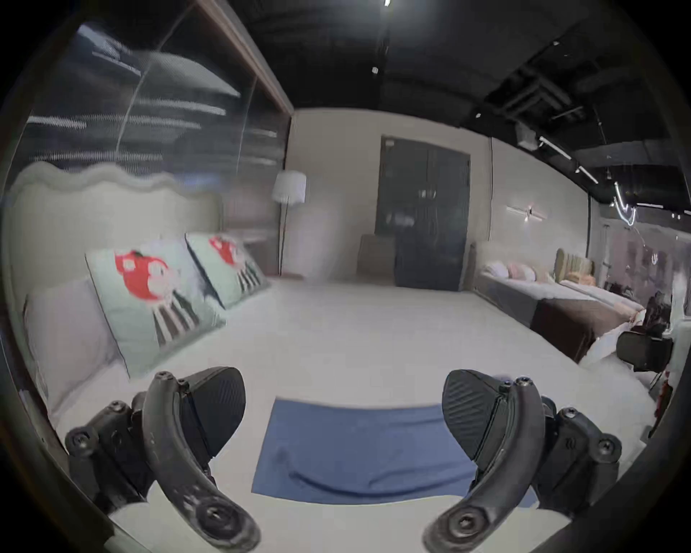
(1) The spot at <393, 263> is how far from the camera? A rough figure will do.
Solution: 2.0 metres
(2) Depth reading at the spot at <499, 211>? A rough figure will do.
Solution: 2.6 metres
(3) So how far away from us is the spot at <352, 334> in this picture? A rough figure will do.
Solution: 0.7 metres
